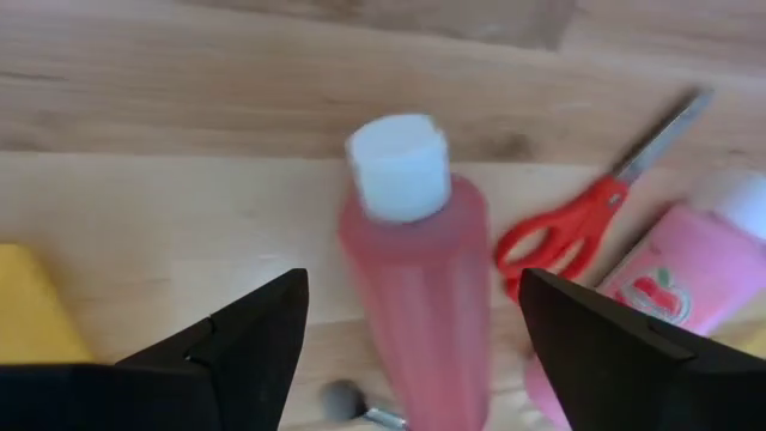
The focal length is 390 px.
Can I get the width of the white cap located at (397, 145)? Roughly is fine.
roughly 3 cm

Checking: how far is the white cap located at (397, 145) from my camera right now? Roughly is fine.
roughly 11 cm

